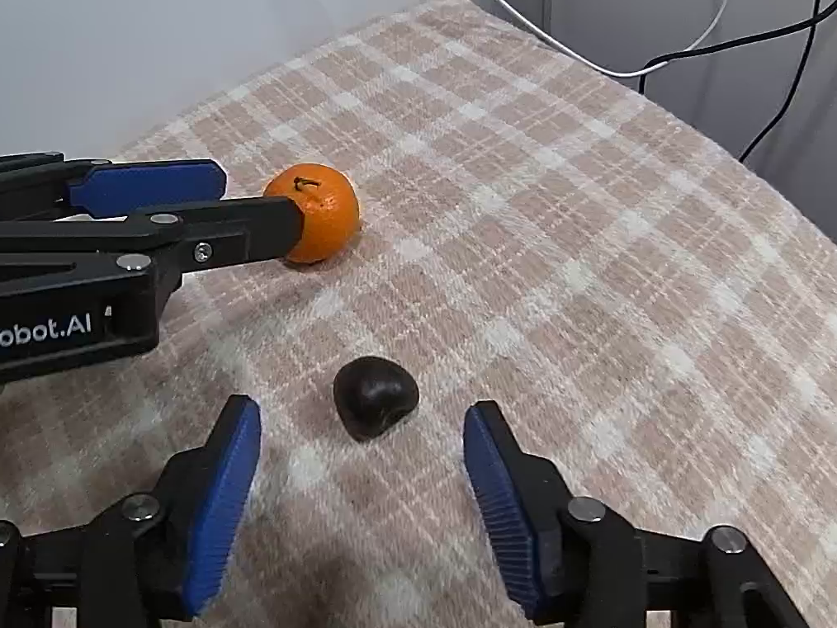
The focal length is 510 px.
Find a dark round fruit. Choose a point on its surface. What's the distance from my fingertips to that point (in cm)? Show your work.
Where the fingertips would meet: pixel (361, 422), depth ≈ 12.9 cm
Dark round fruit: pixel (374, 392), depth ≈ 14.4 cm
Ahead = object depth − fingertip depth = 14.4 − 12.9 = 1.5 cm
Right of the fingertips ≈ 0.4 cm
Down from the fingertips ≈ -0.5 cm
Distance = √(ahead² + right² + down²) = √(1.5² + 0.4² + (-0.5)²) = 1.6 cm
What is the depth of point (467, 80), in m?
0.249
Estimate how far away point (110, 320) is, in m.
0.088
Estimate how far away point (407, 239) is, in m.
0.194
